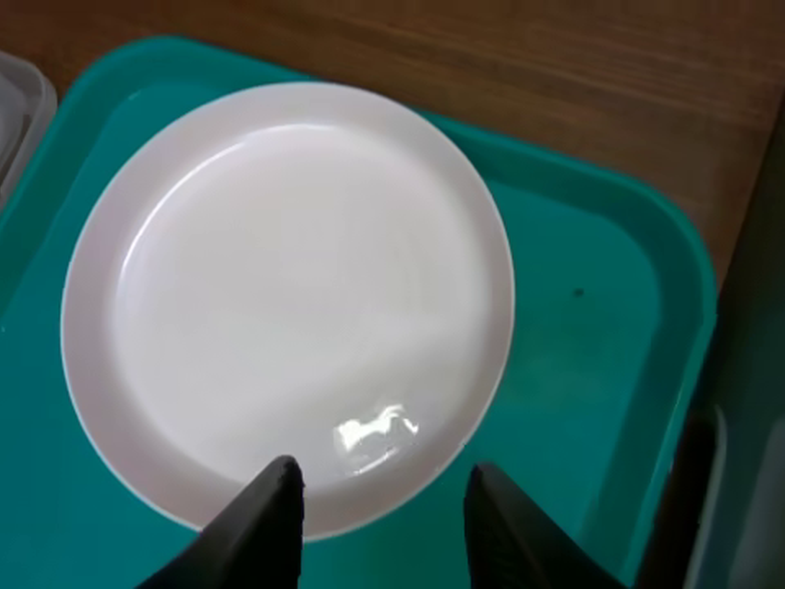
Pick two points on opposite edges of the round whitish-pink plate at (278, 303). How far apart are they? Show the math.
Actual size ≈ 18.5 cm
Edges: (66, 286), (510, 331)
Apparent size = √((510 - 66)² + (331 - 286)²) = 446 px
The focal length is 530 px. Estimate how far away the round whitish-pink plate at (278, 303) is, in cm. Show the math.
Distance from the camera = focal length × actual size / apparent size = 530 × 18.5 / 446 = 22.0 cm
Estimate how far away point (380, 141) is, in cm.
22.9
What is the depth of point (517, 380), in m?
0.215
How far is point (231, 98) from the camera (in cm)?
23.3
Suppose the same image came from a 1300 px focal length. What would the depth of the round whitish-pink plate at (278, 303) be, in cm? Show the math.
Distance from the camera = focal length × actual size / apparent size = 1300 × 18.5 / 446 = 53.9 cm
